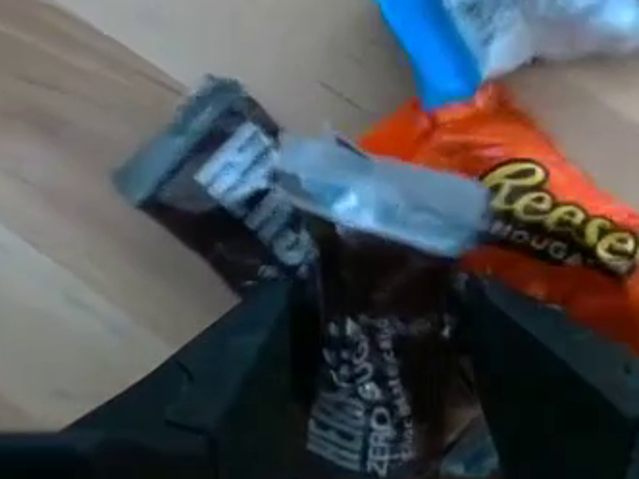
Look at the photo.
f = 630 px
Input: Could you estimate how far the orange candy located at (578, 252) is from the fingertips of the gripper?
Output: Close to 1.3 inches.
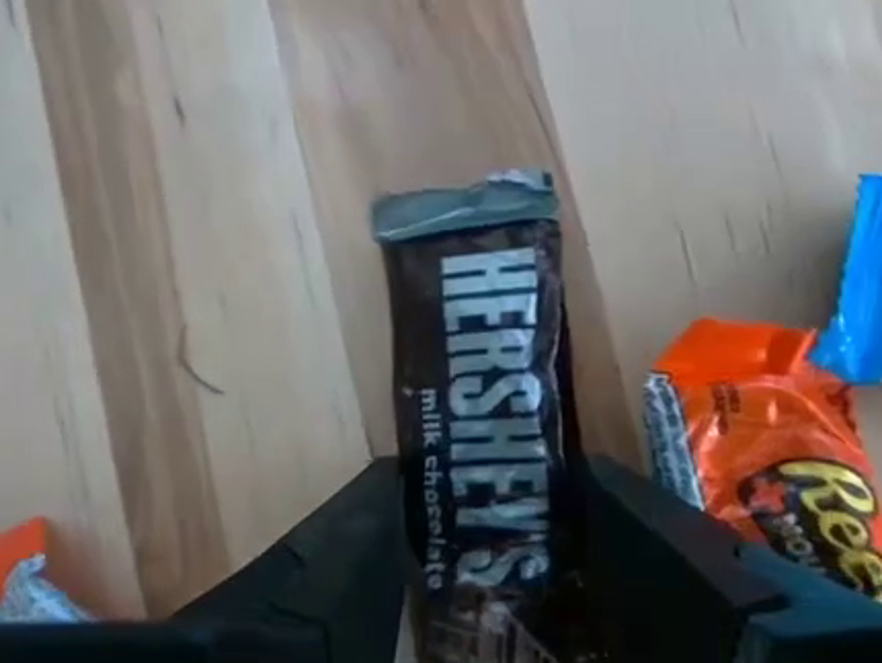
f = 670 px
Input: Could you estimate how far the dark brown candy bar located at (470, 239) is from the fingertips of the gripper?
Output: Close to 1.6 inches.
